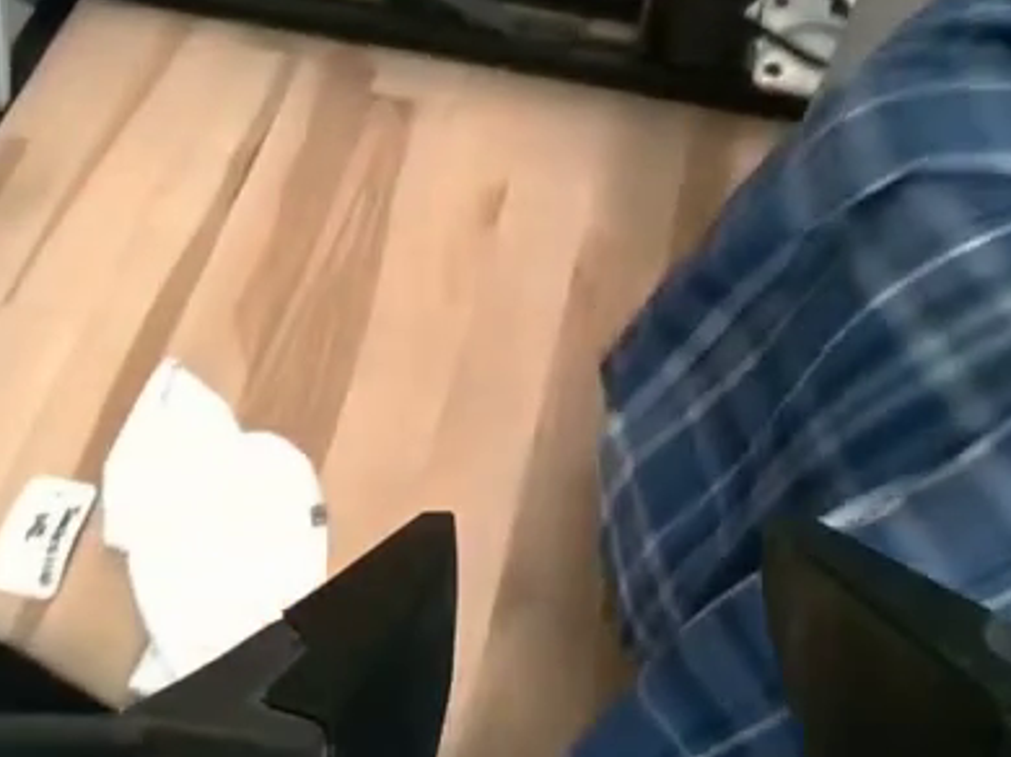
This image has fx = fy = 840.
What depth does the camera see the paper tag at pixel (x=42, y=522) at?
The paper tag at pixel (x=42, y=522) sits about 348 mm away.
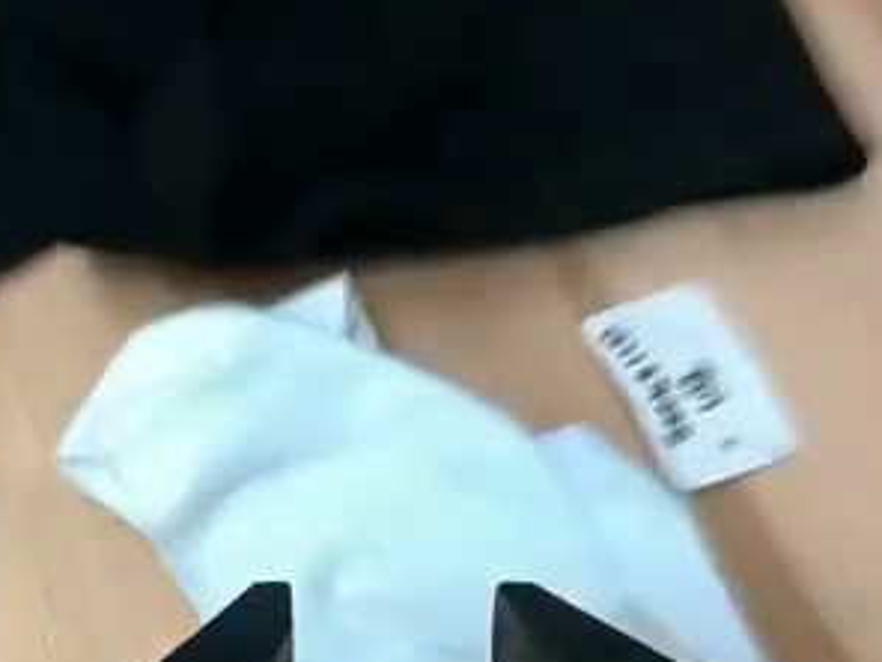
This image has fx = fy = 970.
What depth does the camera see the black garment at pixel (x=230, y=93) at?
The black garment at pixel (x=230, y=93) sits about 213 mm away.
